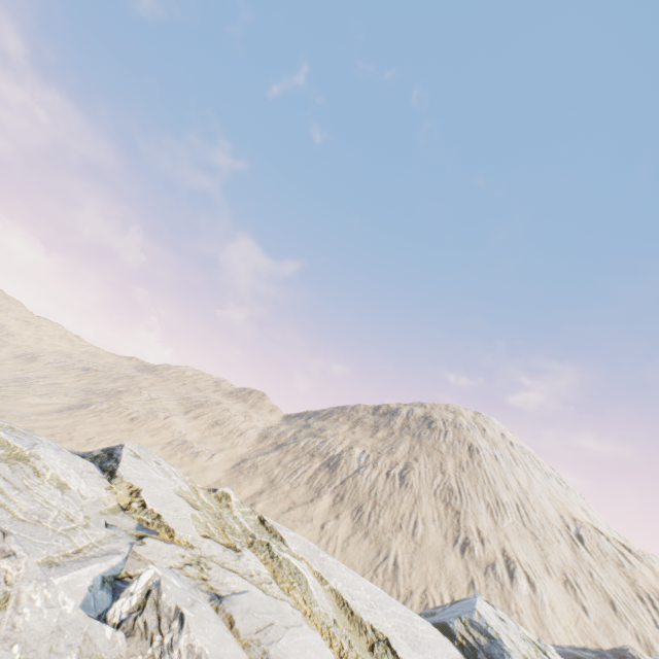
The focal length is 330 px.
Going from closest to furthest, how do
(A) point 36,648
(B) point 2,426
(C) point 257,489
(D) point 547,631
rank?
(A) point 36,648 < (B) point 2,426 < (D) point 547,631 < (C) point 257,489

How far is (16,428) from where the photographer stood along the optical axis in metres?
14.2

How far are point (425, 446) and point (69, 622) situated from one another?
75.3 m

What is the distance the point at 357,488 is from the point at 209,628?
54.3 m

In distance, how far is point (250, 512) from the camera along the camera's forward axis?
17.8 m

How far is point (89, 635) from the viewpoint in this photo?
622cm

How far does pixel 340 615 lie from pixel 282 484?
46891 mm

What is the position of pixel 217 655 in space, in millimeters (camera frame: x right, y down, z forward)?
(-2475, 7221, 7301)

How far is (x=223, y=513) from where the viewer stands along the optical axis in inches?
657

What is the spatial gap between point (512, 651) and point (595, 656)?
17477 mm

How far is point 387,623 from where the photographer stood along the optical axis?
15.5 m

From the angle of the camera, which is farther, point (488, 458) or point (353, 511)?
point (488, 458)

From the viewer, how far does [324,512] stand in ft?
169

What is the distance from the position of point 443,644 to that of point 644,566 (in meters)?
62.5

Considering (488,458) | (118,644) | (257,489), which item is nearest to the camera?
(118,644)

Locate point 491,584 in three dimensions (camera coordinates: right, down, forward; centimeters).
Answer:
(2044, 3212, 4153)

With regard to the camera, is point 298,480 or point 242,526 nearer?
point 242,526

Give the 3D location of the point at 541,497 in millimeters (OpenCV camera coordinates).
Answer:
(42184, 33562, 65688)

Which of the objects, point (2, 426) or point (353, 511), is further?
point (353, 511)

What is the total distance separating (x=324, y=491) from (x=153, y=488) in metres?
47.2

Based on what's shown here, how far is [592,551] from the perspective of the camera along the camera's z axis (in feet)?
176

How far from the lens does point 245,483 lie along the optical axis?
57.1 meters

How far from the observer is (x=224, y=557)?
13.3m
